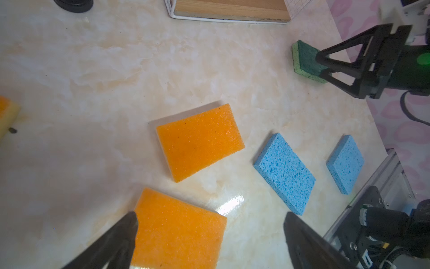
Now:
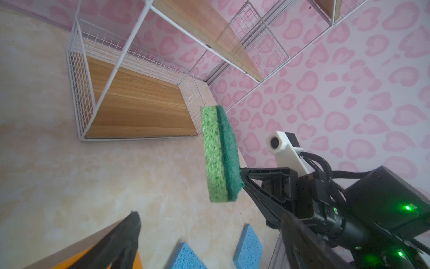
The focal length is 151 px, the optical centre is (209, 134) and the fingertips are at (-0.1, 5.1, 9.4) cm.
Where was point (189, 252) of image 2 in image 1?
[283, 142]
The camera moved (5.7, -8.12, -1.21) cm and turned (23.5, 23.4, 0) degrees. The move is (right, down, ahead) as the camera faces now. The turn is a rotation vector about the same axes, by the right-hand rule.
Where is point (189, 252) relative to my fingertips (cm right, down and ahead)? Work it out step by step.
Same point in image 1: (283, 142)
Lens distortion: small, but non-square pixels can throw off triangulation
Depth ≈ 28.7 cm
Right of the camera ≈ -3.8 cm
Down from the camera ≈ 21.1 cm
Offset = (right, down, depth) − fingertips = (-3.8, 21.1, 28.7) − (-0.1, 5.1, 9.4) = (-3.7, 16.0, 19.3) cm
Would closing now pinch that exact spot? no
